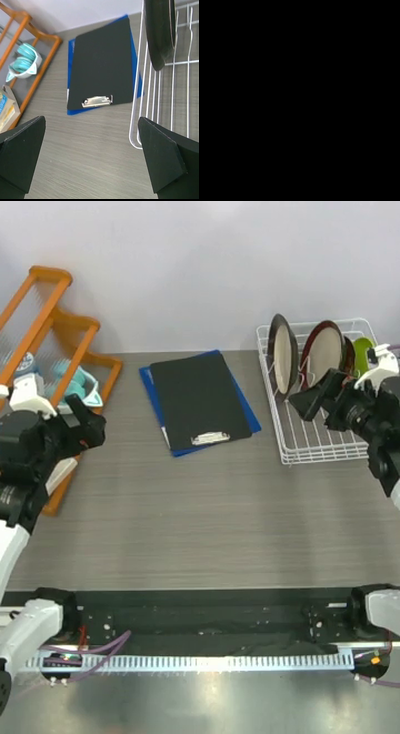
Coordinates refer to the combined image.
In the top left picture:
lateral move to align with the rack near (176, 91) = 19.8 cm right
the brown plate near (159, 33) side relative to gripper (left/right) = right
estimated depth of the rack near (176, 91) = 38.4 cm
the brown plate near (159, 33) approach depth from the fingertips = 17.2 cm
